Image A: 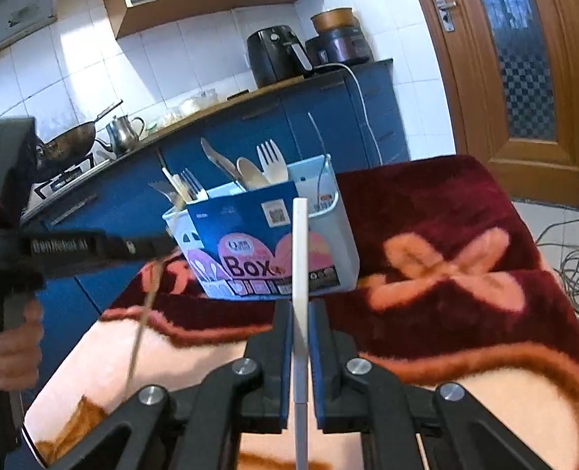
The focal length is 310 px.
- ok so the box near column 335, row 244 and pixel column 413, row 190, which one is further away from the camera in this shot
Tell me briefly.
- Pixel column 413, row 190.
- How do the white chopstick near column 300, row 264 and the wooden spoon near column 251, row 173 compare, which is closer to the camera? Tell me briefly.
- The white chopstick, it seems.
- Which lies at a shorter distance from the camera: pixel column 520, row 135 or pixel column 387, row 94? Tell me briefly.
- It's pixel column 520, row 135.
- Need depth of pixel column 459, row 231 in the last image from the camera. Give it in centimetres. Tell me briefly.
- About 29.8cm.
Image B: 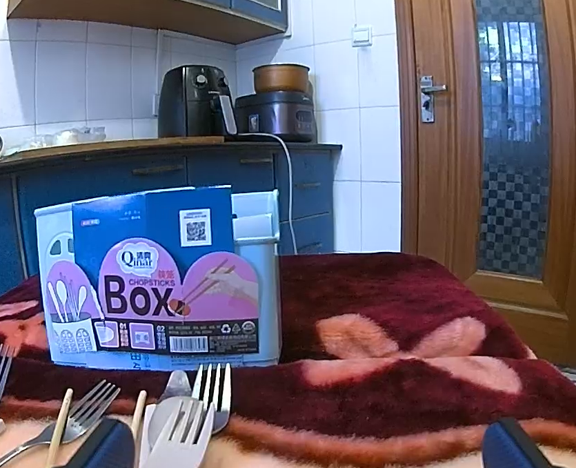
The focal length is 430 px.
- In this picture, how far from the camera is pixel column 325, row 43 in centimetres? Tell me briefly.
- 165.0cm or so.
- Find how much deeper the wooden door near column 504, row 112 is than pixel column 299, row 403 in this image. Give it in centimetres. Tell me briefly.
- Something like 109.0cm.
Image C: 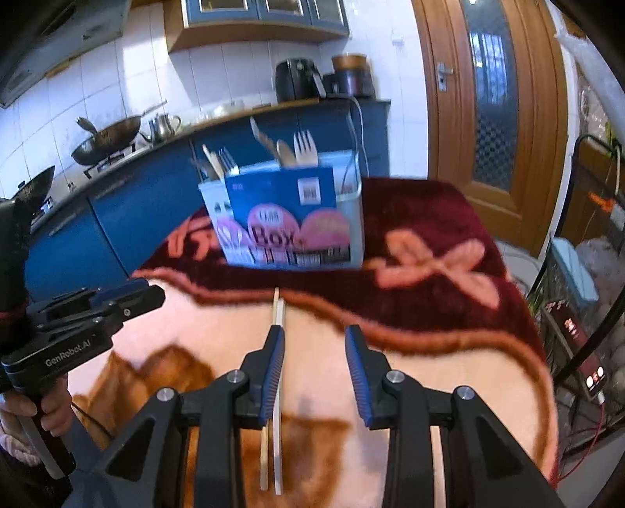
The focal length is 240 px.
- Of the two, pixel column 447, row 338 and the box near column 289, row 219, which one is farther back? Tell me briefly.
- The box near column 289, row 219, I'd say.
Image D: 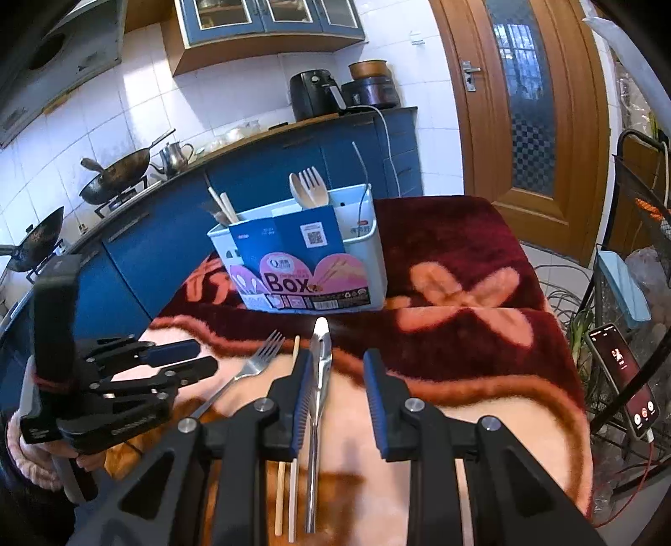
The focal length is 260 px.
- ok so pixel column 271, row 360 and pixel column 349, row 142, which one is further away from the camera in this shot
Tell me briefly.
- The more distant is pixel column 349, row 142.
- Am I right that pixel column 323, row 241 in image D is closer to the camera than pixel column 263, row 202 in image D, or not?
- yes
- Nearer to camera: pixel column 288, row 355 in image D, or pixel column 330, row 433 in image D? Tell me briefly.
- The closer one is pixel column 330, row 433 in image D.
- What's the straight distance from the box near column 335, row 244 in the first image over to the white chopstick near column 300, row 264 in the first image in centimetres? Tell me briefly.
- Just about 14.9cm.
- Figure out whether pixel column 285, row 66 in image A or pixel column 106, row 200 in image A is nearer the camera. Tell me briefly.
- Going with pixel column 106, row 200 in image A.
